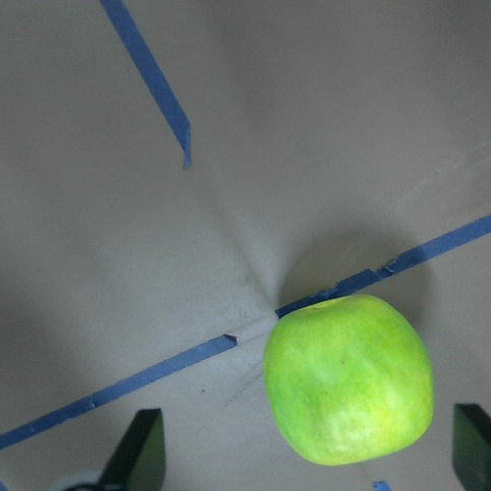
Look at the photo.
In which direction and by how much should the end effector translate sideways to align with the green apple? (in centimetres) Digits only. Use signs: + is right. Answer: 2.3
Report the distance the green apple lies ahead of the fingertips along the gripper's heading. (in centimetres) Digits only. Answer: 5.0
